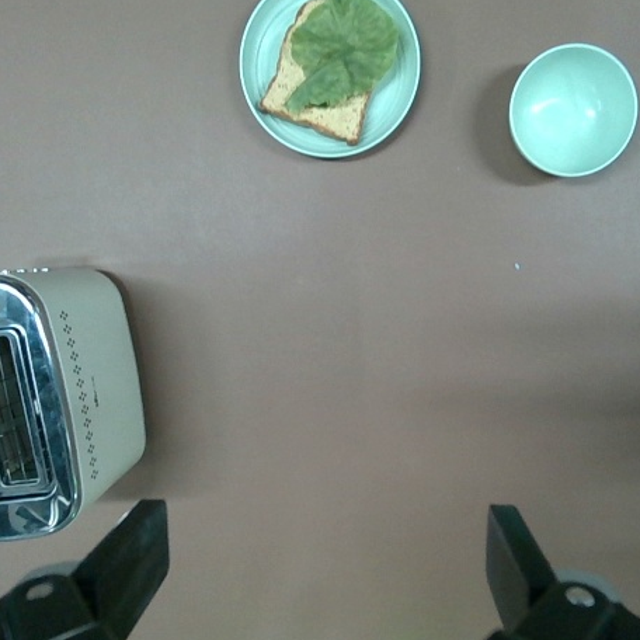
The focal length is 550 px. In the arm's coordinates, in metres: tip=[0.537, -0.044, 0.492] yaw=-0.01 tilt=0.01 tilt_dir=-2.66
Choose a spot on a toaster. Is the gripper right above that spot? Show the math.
Toaster: pixel (38, 343)
Spot straight below the gripper: (359, 341)
Error right in the image: about -0.283 m
Error up in the image: about 0.026 m
Image right, in the arm's axes = (cos(yaw), sin(yaw)) = (cos(-0.01), sin(-0.01)) = (1.000, -0.010)
Image up, in the arm's axes = (-sin(yaw), cos(yaw)) = (0.010, 1.000)
Move = error right * image right + error up * image up = -0.283 * (1.000, -0.010) + 0.026 * (0.010, 1.000) = (-0.283, 0.029) m
Goal = tip + move = (0.537, -0.044) + (-0.283, 0.029) = (0.254, -0.015) m
Length of the move = sqrt((-0.283)^2 + 0.029^2) = 0.284 m
Lined up (within 0.02 m)? 0.284 >= 0.02, so no
